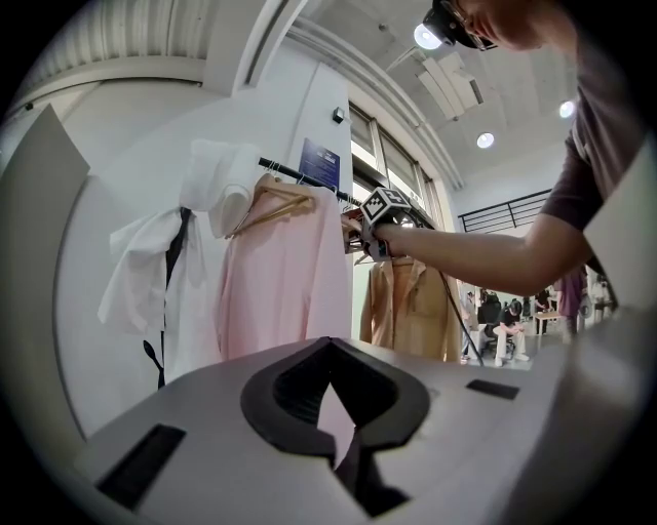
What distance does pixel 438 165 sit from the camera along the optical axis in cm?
350.8

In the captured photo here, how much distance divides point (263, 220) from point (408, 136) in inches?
172.34

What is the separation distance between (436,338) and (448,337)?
0.051m

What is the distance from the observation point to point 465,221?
3.511 metres

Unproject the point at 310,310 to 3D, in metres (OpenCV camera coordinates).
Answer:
(-0.025, 0.067, 0.205)

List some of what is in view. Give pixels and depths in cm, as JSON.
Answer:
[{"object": "pink shirt", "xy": [278, 278], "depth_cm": 28.4}]

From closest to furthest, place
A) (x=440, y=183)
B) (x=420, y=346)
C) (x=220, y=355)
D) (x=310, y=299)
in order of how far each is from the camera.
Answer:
(x=310, y=299), (x=220, y=355), (x=420, y=346), (x=440, y=183)

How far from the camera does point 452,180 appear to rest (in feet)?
12.759

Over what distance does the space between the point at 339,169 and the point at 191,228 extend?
1.061m

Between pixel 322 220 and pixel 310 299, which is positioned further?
pixel 322 220

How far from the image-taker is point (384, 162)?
217.0 cm

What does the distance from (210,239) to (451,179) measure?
19.947ft

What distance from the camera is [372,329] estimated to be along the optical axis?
862 mm

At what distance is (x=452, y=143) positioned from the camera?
9.727 ft

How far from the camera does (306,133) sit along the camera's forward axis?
0.961 meters

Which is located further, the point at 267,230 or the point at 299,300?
the point at 267,230

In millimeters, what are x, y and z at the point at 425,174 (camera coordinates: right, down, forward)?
(2827, -2545, 3751)

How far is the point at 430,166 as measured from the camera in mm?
3442
